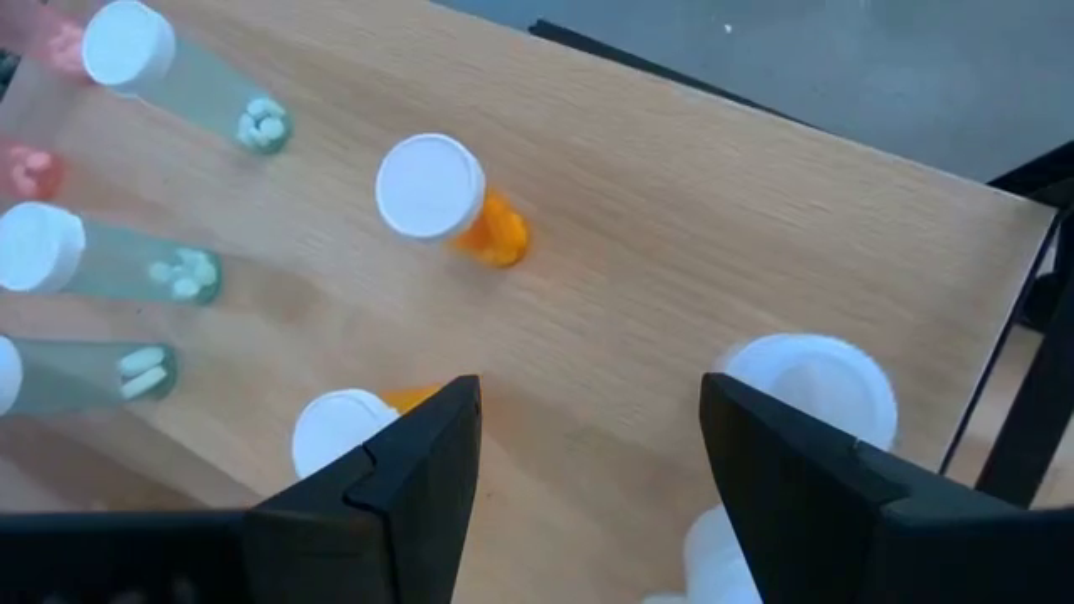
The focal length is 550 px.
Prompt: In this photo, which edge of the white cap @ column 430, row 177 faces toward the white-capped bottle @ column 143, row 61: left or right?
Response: left

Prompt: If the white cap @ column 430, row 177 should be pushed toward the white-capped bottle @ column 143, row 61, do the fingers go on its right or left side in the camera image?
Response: right

